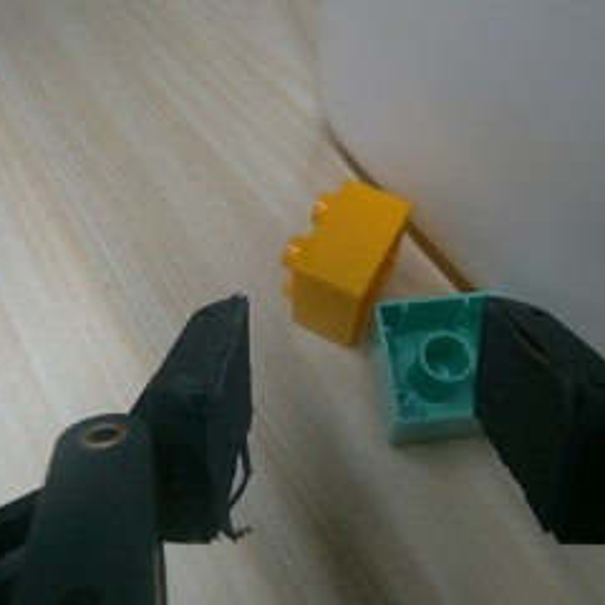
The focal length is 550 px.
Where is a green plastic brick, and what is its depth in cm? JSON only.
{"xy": [427, 328], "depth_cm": 14.5}
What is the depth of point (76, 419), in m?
0.144
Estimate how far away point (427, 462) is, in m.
0.142
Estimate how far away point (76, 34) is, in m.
0.215
